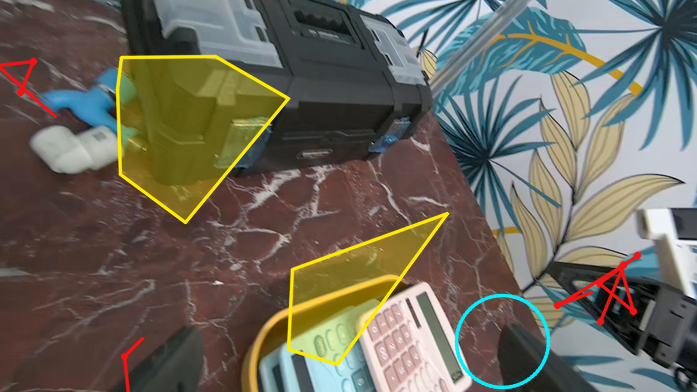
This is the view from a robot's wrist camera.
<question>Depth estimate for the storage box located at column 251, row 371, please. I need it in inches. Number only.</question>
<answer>11.0</answer>
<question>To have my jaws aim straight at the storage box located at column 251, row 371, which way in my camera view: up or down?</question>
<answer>down</answer>
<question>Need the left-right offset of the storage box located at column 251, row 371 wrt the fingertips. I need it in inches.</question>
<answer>3.4 to the left</answer>
